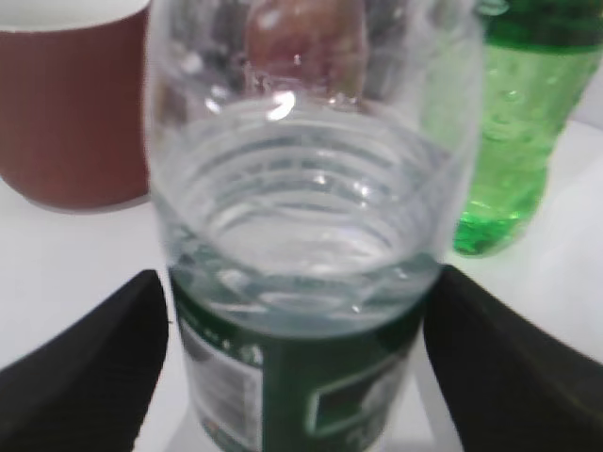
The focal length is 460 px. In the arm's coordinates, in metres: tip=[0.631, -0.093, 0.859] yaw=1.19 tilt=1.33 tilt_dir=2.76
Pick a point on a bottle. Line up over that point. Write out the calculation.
Bottle: at (543, 52)
Going straight down, the gripper lands at: (297, 380)
Error right in the image ~ 0.075 m
Error up in the image ~ 0.062 m
Image right, in the arm's axes = (cos(yaw), sin(yaw)) = (cos(1.19), sin(1.19)) = (0.372, 0.928)
Image up, in the arm's axes = (-sin(yaw), cos(yaw)) = (-0.928, 0.372)
Move = error right * image right + error up * image up = 0.075 * (0.372, 0.928) + 0.062 * (-0.928, 0.372) = (-0.030, 0.093) m
New position = tip + move = (0.631, -0.093) + (-0.030, 0.093) = (0.601, 0.000) m
Distance to move = sqrt((-0.030)**2 + 0.093**2) = 0.098 m
Lined up before the move (within 0.02 m)? 0.098 >= 0.02, so no
